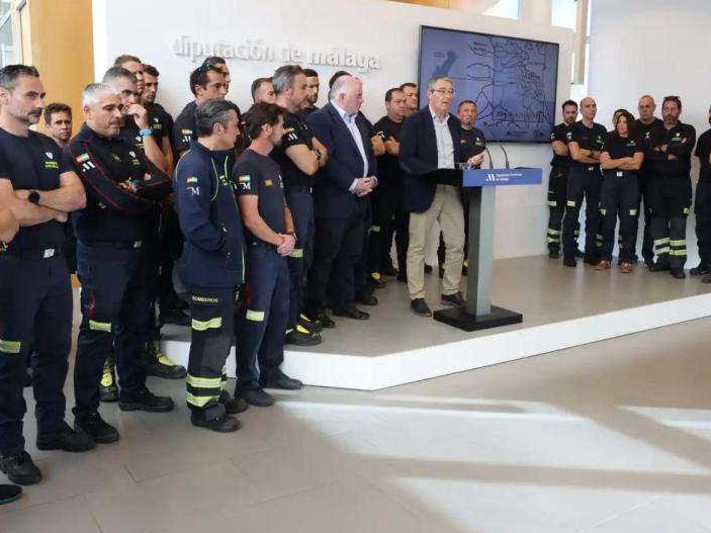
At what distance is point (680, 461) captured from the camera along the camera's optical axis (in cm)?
329

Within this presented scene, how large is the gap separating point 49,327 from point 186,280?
655 mm

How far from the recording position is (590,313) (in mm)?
5311

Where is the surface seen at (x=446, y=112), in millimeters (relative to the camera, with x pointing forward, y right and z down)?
(5094, 666, -1123)

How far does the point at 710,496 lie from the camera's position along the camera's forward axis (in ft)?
9.73

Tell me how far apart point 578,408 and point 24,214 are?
2987 mm

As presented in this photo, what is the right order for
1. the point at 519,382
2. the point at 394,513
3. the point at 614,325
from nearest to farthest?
the point at 394,513
the point at 519,382
the point at 614,325

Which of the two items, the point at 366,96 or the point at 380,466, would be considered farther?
the point at 366,96

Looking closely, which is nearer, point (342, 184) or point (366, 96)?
point (342, 184)

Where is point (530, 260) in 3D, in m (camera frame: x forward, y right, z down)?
(7.60, 1.92, -0.07)

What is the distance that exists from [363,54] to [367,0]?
47 centimetres

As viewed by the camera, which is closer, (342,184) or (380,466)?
(380,466)

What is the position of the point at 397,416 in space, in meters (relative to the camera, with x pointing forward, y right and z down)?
(3.79, 0.23, 0.81)

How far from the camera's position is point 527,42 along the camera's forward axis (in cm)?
736

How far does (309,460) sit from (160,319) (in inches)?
74.8

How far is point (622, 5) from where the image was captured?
27.3 ft

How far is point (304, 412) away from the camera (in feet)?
12.5

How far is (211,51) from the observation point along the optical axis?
545 cm

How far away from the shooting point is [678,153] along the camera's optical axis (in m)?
6.90

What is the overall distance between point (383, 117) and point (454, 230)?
1.42m

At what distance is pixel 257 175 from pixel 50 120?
1.60 metres

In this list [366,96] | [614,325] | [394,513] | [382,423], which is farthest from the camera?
[366,96]

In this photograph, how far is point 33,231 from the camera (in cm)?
284
